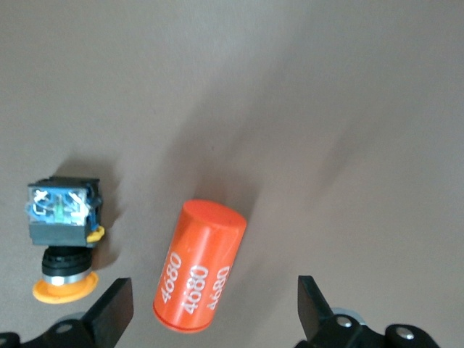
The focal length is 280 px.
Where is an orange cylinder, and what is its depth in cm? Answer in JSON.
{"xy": [210, 228], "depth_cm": 17.4}
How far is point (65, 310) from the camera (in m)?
0.217
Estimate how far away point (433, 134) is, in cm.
22.6
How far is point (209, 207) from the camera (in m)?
0.194
